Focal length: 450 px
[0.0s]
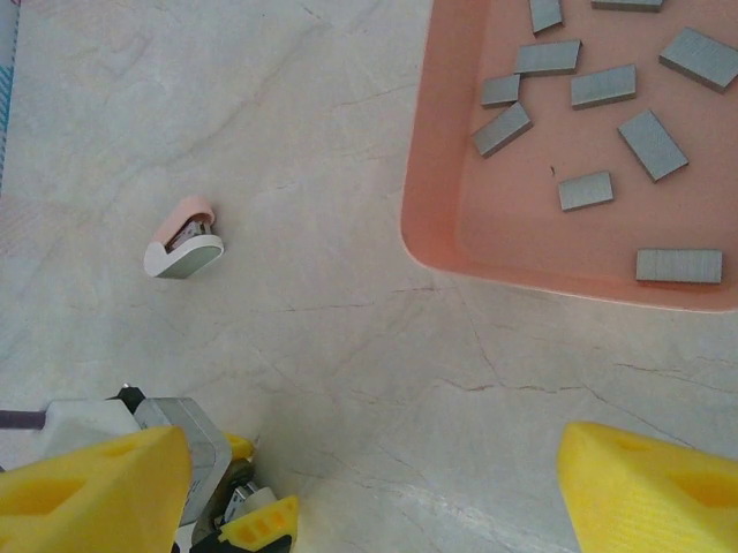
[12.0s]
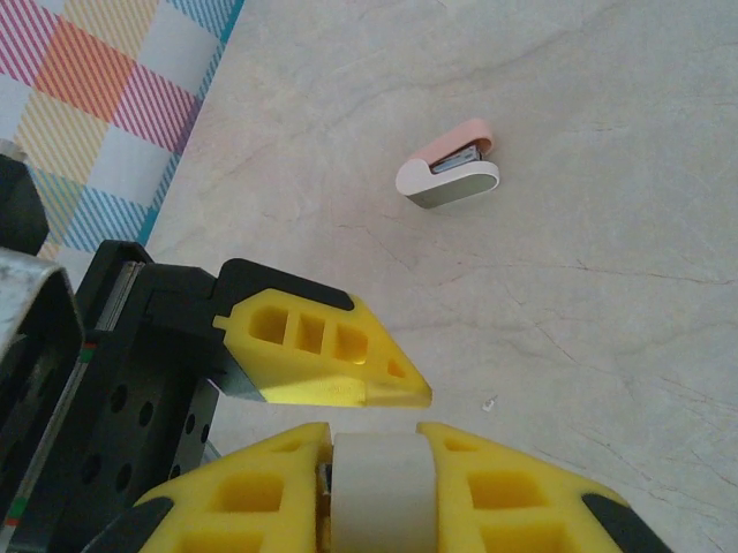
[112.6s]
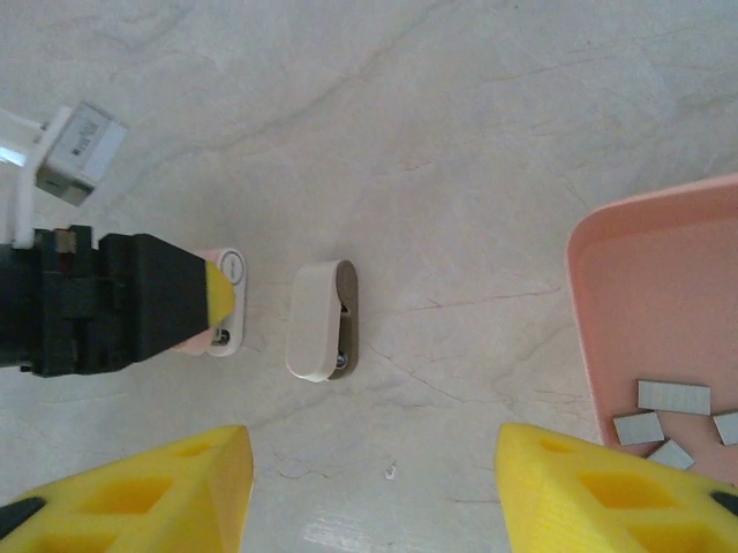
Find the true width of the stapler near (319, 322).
Around 1.5 inches across.

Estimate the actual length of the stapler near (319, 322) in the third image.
Around 2.5 inches, longest side.

